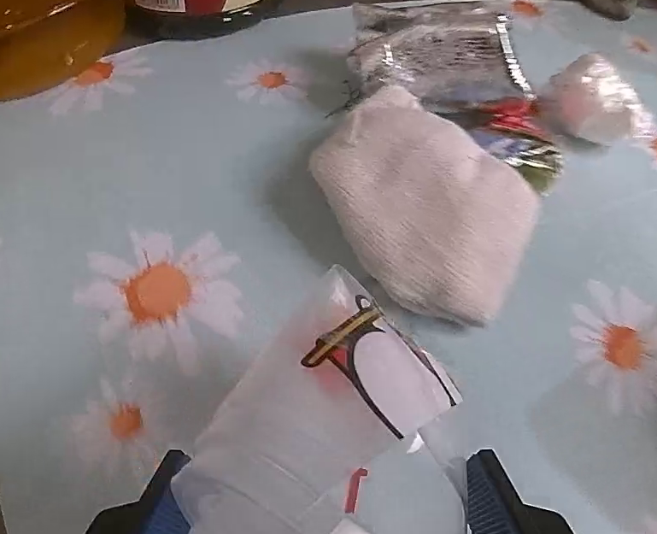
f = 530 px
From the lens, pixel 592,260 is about 8.9 inches away.
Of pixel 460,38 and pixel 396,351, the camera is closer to pixel 396,351.
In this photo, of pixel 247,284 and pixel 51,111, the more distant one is pixel 51,111.
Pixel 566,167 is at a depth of 10.1 inches.
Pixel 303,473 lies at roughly 3.2 inches from the camera.
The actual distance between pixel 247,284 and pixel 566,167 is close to 7.0 inches.
